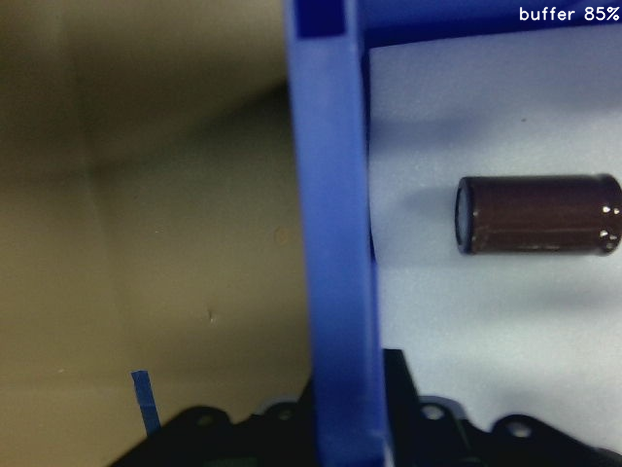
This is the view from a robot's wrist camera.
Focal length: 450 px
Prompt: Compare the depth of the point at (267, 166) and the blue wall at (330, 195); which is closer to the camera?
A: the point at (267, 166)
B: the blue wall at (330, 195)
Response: B

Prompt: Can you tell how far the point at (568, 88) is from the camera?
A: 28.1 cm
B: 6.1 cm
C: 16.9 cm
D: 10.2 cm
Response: C

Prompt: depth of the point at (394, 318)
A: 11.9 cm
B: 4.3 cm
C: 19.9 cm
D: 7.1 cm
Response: C

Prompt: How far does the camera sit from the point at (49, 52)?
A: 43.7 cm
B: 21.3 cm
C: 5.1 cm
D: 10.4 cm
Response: B

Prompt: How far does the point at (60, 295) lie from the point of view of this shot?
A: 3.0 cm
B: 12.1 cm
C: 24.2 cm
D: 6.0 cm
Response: C

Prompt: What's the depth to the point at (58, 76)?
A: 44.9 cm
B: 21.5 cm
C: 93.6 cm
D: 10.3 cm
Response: B

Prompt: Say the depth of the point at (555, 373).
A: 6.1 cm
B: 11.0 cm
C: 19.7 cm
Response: C

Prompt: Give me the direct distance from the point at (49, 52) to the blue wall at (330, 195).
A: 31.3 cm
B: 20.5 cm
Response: B

